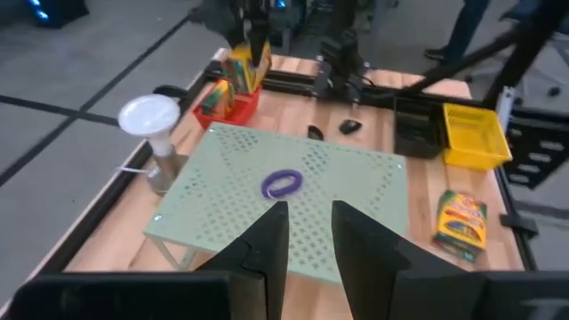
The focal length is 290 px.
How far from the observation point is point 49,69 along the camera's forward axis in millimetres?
2408

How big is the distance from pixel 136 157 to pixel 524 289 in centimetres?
65.7

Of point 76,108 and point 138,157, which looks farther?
point 76,108

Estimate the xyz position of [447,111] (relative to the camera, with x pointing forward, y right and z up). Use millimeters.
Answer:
(667, 376, 120)

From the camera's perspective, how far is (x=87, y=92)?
7.204 ft

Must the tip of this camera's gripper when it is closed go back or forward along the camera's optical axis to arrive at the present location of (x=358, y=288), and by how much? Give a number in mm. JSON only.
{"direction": "back", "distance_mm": 32}

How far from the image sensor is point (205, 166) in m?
0.42

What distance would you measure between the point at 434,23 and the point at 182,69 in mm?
2622

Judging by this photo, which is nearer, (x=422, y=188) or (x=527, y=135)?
(x=422, y=188)

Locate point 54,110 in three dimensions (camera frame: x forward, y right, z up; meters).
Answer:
(2.053, -1.672, 0.377)

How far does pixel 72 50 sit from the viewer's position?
2.63 metres

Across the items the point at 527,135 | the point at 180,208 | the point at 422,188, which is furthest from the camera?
the point at 527,135

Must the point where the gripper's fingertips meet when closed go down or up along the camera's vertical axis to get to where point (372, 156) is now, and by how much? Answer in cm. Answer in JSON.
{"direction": "up", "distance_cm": 2.8}

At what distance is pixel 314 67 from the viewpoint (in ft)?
2.85

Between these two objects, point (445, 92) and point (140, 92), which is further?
point (140, 92)

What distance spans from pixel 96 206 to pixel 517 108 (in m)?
0.97

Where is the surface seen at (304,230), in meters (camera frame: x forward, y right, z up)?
(0.357, 0.022, -0.084)

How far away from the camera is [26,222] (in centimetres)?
144.9

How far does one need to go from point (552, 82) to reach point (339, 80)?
8.540 feet

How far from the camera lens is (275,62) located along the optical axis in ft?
2.91

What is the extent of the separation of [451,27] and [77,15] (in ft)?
13.01

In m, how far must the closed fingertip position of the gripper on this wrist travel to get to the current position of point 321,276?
0.24

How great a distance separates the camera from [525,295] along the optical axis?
36 mm

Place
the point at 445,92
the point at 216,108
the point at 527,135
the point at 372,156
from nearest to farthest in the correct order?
the point at 372,156
the point at 216,108
the point at 527,135
the point at 445,92

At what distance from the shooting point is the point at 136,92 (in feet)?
7.23

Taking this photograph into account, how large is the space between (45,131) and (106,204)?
6.268ft

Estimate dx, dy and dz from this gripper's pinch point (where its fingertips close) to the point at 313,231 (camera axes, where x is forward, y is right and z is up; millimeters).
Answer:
(247, 23, -66)
